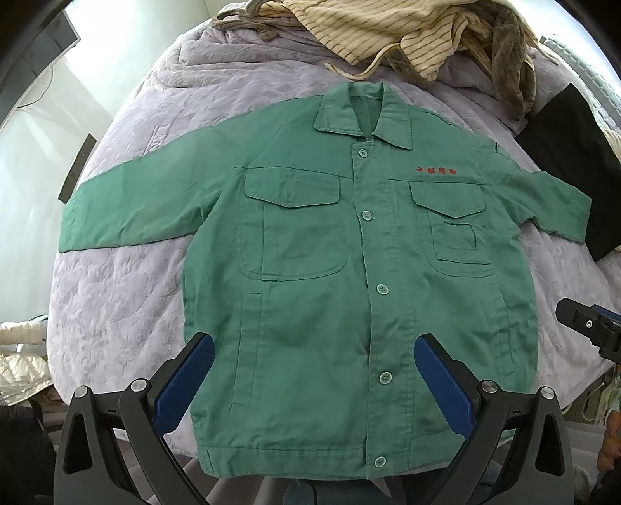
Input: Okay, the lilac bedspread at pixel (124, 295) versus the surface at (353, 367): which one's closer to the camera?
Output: surface at (353, 367)
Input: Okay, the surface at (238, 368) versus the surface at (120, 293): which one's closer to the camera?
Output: surface at (238, 368)
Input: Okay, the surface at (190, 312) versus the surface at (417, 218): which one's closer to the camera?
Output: surface at (190, 312)
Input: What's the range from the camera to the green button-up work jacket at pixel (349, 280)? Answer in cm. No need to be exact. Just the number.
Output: 29
